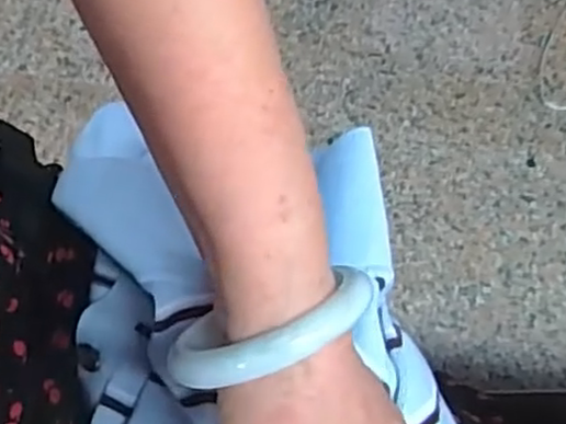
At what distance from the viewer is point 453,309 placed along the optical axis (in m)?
1.013

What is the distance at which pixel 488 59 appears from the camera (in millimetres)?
1094

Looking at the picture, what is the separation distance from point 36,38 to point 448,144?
62.0 centimetres

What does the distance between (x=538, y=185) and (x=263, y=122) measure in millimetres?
893

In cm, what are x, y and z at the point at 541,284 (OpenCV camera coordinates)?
(33.9, 9.5, 102.0)

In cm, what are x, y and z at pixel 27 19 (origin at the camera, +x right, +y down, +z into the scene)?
(-38.2, -28.9, 113.9)

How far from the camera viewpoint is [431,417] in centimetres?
33.7

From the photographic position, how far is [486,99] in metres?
1.078

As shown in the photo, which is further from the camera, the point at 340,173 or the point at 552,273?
the point at 552,273

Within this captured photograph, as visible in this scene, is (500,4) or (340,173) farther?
(500,4)

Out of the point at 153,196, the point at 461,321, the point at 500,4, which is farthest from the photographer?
the point at 500,4

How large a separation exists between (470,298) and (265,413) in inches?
32.74

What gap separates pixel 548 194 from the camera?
104.3 centimetres

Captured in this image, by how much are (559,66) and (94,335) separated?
919 mm

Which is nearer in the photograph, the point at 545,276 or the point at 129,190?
the point at 129,190

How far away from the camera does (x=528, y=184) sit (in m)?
1.048

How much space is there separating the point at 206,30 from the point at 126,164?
0.136m

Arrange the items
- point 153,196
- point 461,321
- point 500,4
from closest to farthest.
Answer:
point 153,196
point 461,321
point 500,4

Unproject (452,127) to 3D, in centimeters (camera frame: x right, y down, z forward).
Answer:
(23.6, -11.8, 107.3)

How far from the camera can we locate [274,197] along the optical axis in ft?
0.735

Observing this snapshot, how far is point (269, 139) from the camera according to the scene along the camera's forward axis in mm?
225

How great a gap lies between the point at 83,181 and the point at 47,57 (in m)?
0.847

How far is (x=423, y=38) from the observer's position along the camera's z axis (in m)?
1.106
